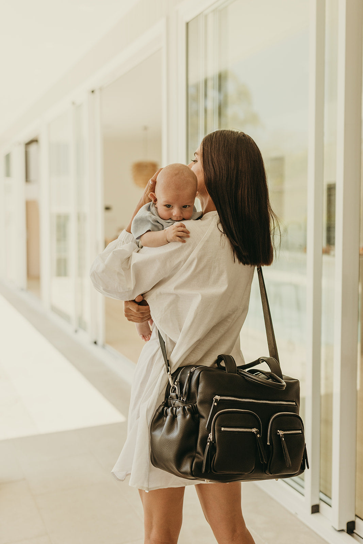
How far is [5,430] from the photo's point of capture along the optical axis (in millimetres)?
2906

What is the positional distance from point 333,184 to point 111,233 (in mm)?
9862

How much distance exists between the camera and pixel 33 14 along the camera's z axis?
159 inches

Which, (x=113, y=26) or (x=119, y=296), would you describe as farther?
(x=113, y=26)

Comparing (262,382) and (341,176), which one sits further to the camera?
(341,176)

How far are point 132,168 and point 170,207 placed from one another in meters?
8.15

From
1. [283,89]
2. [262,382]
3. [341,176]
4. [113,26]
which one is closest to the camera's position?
[262,382]

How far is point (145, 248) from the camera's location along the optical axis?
1.15m

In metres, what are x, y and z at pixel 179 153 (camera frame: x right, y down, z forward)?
(-0.01, -0.73, 2.98)

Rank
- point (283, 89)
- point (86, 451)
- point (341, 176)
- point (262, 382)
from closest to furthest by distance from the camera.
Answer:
1. point (262, 382)
2. point (341, 176)
3. point (283, 89)
4. point (86, 451)

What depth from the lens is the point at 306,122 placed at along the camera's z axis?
2.10m

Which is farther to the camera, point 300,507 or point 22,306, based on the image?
point 22,306

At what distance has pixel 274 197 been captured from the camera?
232 cm

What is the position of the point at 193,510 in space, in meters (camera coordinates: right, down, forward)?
(0.05, 1.05, 2.13)

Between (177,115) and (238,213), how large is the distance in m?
2.07

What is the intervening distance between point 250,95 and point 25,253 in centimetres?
735

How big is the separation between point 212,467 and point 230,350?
0.29 meters

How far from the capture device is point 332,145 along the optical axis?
6.13 ft

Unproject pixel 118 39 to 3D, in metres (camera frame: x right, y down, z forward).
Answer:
(-0.51, -1.88, 3.92)

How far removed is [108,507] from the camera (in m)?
2.13

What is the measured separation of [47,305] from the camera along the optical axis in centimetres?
663

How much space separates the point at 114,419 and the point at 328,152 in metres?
2.09

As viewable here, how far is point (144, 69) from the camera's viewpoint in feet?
17.6
